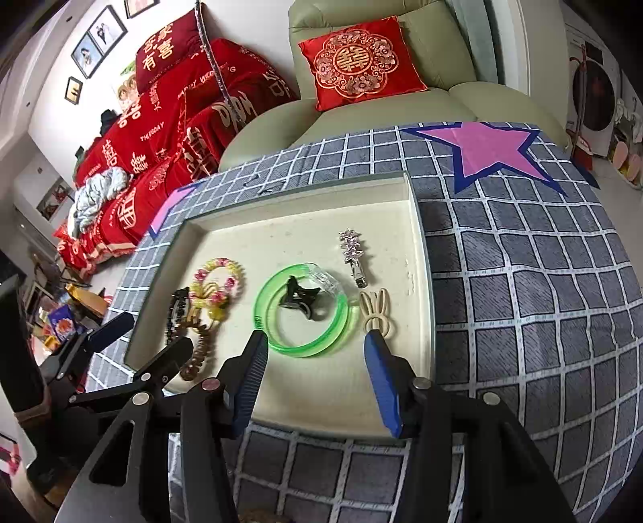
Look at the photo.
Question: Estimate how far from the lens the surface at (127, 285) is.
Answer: 34.9 cm

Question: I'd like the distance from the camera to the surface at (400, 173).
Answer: 20.5 cm

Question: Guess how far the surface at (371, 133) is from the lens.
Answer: 32.4 cm

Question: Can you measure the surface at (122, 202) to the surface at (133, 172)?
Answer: 49.1 cm

